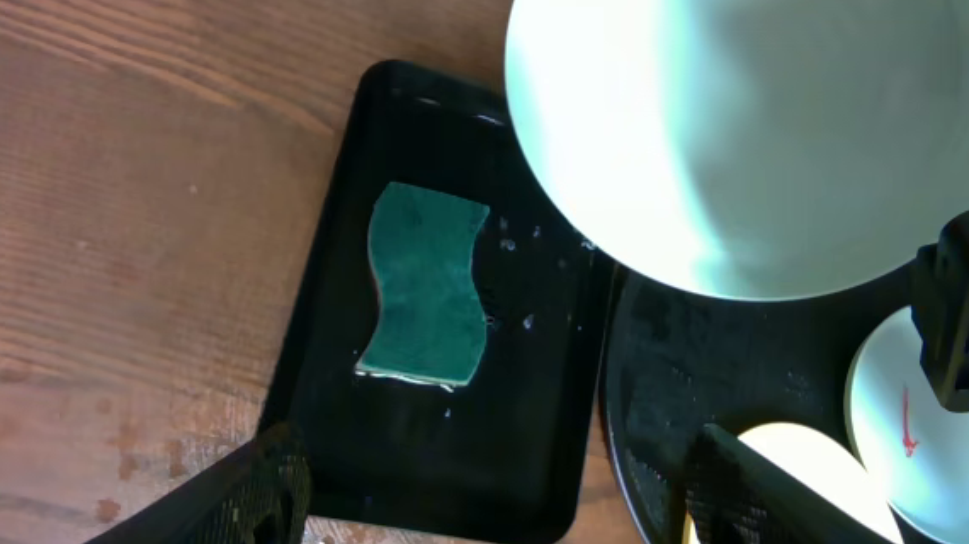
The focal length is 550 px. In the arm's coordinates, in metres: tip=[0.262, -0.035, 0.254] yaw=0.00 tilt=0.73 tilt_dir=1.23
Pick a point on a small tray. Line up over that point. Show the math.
Small tray: at (335, 412)
Spot straight below the gripper: (374, 401)
Gap right in the image: about -0.023 m
Gap up in the image: about -0.006 m
Image right, in the arm's axes = (cos(yaw), sin(yaw)) = (cos(0.00), sin(0.00)) = (1.000, 0.000)
Image up, in the arm's axes = (-sin(yaw), cos(yaw)) = (0.000, 1.000)
Move = gap right * image right + gap up * image up = -0.023 * (1.000, 0.000) + (-0.006) * (0.000, 1.000) = (-0.023, -0.006) m
New position = tip + move = (0.262, -0.035) + (-0.023, -0.006) = (0.239, -0.041) m
Length of the move = sqrt((-0.023)^2 + (-0.006)^2) = 0.024 m
Lined up already (within 0.02 m)? 0.024 >= 0.02, so no
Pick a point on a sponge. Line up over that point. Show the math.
Sponge: at (430, 284)
Spot straight below the gripper: (374, 401)
Gap right in the image: about 0.029 m
Gap up in the image: about 0.071 m
Image right, in the arm's axes = (cos(yaw), sin(yaw)) = (cos(0.00), sin(0.00)) = (1.000, 0.000)
Image up, in the arm's axes = (-sin(yaw), cos(yaw)) = (0.000, 1.000)
Move = gap right * image right + gap up * image up = 0.029 * (1.000, 0.000) + 0.071 * (0.000, 1.000) = (0.029, 0.071) m
New position = tip + move = (0.262, -0.035) + (0.029, 0.071) = (0.291, 0.036) m
Length of the move = sqrt(0.029^2 + 0.071^2) = 0.077 m
Lined up already (within 0.02 m)? 0.077 >= 0.02, so no
